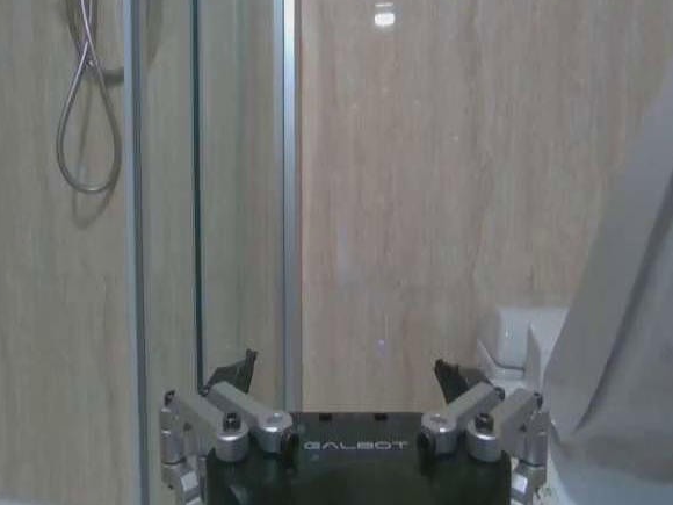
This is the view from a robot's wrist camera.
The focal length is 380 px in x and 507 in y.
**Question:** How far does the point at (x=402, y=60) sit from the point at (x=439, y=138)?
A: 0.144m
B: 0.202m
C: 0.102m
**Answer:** A: 0.144m

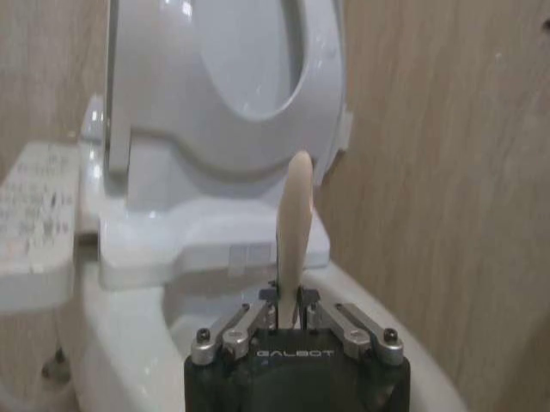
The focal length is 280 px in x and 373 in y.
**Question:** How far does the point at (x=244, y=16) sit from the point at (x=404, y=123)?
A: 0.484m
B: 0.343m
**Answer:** A: 0.484m

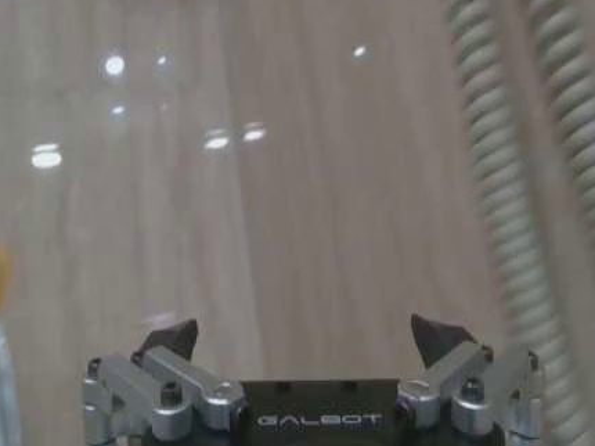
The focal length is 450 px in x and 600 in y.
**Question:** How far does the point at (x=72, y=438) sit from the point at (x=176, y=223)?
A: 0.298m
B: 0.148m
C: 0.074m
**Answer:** A: 0.298m

